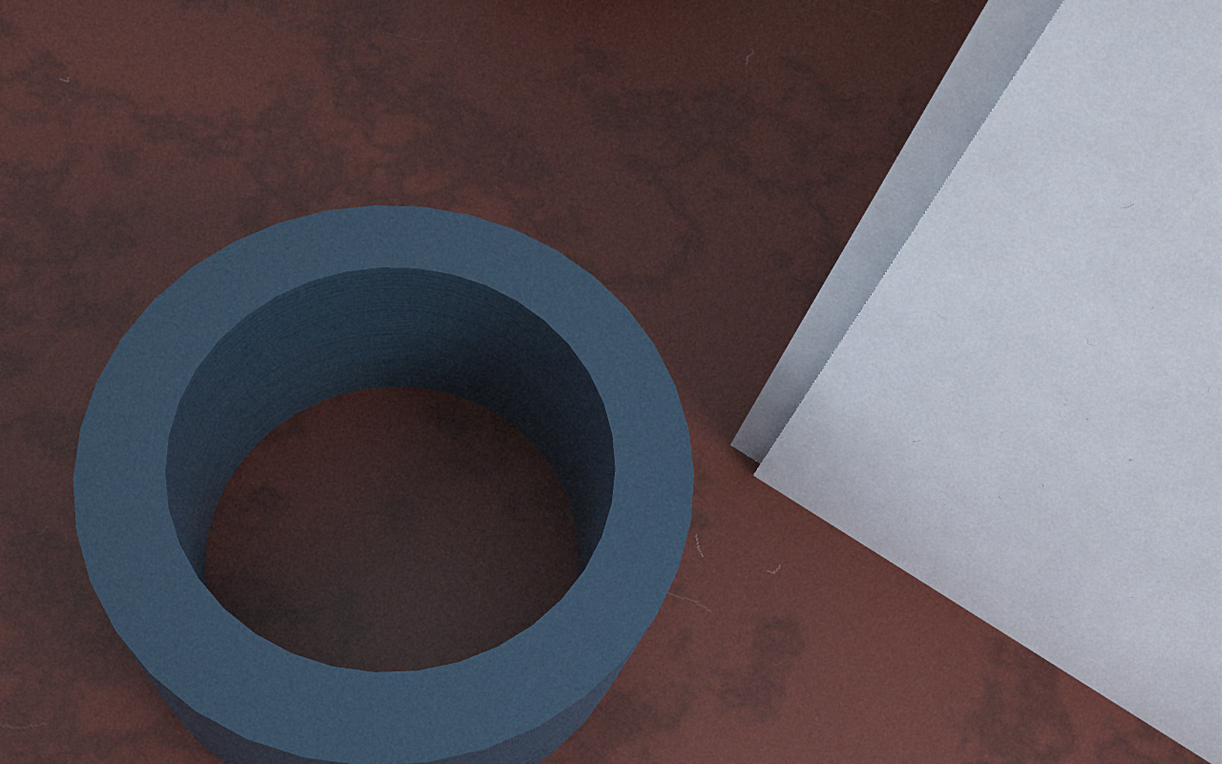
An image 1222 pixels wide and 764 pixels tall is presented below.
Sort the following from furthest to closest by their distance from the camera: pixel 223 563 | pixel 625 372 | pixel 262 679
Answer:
pixel 223 563 > pixel 625 372 > pixel 262 679

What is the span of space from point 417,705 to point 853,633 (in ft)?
0.350

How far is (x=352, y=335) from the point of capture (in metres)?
0.242

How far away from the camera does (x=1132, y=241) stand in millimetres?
165

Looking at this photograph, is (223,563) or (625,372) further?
(223,563)

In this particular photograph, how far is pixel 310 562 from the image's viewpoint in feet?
0.800

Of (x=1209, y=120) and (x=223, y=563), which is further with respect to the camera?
(x=223, y=563)

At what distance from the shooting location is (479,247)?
229mm

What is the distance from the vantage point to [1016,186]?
0.169 meters

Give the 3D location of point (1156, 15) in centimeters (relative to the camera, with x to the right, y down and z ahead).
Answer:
(6.4, -4.3, 14.0)

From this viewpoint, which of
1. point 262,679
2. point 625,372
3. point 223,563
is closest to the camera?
point 262,679

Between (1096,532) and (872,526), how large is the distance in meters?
0.052

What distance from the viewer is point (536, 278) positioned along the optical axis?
0.746 feet

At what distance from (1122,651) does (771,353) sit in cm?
9.9

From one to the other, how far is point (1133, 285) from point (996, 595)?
100mm

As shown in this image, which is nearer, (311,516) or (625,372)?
(625,372)

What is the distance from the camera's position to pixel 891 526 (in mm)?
254

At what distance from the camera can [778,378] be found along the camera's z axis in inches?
9.53

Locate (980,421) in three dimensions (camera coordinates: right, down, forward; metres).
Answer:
(0.065, 0.007, 0.212)

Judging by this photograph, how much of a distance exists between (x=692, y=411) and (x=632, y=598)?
81 mm

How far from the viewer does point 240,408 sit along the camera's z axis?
235mm

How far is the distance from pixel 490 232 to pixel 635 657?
9.1 centimetres

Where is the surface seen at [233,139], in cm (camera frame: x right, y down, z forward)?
(-9.1, -5.9, 28.9)
